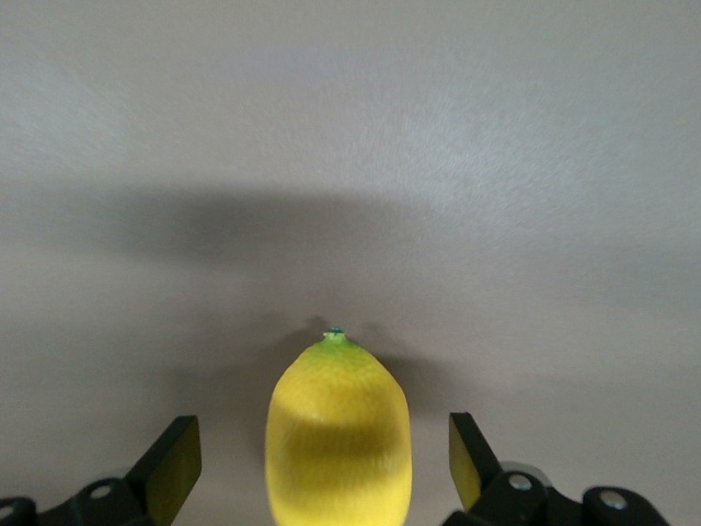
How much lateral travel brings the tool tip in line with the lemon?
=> right by 5 millimetres
